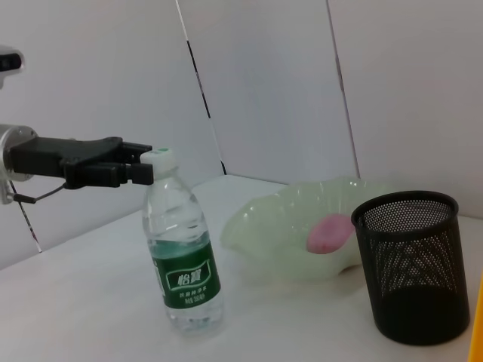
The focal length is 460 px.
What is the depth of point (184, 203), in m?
0.415
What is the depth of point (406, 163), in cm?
59.3
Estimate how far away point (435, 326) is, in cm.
35.7
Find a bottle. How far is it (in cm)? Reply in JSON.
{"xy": [173, 218], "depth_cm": 41.0}
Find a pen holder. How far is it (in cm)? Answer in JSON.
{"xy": [408, 231], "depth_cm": 33.6}
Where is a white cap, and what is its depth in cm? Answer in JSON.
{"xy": [161, 158], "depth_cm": 40.9}
